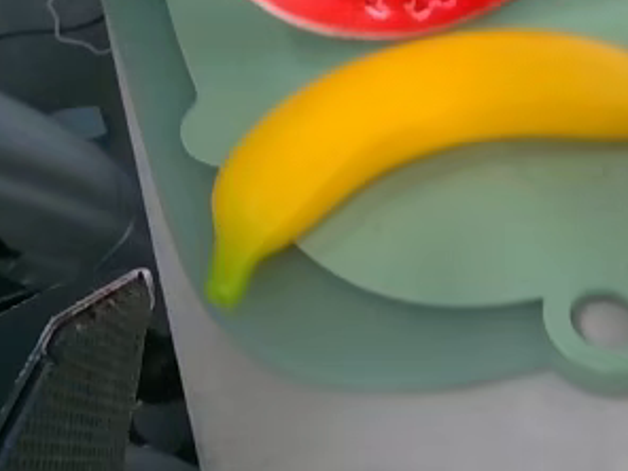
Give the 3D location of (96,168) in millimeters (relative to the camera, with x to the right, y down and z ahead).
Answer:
(-147, -46, 579)

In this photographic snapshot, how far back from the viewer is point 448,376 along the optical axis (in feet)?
0.76

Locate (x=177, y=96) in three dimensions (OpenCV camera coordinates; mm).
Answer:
(-49, -50, 305)

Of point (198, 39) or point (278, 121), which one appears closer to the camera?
point (278, 121)

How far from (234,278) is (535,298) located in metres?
0.09

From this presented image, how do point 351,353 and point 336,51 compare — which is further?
point 336,51

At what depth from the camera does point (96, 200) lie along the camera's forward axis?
57.6cm

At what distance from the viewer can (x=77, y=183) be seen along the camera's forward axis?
56.0 centimetres

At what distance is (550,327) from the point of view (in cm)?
23.2

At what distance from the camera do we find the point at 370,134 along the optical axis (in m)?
0.24

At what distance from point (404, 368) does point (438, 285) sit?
0.03m

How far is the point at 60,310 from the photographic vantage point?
0.273 feet

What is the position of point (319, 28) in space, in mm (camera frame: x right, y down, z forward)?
(2, -70, 284)

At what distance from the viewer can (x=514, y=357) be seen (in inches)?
9.13

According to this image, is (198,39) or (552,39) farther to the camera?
(198,39)

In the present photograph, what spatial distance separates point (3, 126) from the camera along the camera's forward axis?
1.670 feet

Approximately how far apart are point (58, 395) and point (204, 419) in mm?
166

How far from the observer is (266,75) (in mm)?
305

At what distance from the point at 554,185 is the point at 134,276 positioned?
189mm

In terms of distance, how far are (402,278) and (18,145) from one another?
344 millimetres

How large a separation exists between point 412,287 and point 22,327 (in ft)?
0.58
